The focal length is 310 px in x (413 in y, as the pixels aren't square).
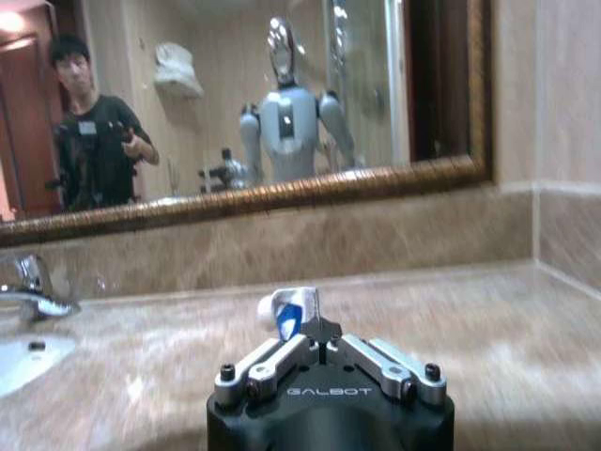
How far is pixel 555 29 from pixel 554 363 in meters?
0.482

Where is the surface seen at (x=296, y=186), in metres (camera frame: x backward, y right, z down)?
(-0.660, -0.014, -0.073)

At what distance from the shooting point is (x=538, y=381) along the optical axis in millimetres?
331

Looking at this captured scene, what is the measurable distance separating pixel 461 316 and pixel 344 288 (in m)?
0.228

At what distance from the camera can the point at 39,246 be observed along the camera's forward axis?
80.9 centimetres

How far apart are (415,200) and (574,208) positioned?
0.262 metres

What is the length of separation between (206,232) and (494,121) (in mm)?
656

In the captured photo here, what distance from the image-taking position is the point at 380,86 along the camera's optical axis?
57.8 centimetres

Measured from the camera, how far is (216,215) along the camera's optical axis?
0.722 meters

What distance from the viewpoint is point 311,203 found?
2.253ft

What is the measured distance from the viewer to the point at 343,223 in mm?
683

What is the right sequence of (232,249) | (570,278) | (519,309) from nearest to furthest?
(519,309)
(570,278)
(232,249)

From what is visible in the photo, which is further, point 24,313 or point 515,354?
point 24,313

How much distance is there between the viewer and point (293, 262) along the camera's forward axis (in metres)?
0.708

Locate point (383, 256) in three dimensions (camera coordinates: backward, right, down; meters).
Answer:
(-0.677, 0.178, 0.040)

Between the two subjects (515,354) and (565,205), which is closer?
(515,354)

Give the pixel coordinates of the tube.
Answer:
[290,313]

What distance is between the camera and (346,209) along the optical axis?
67.9 cm
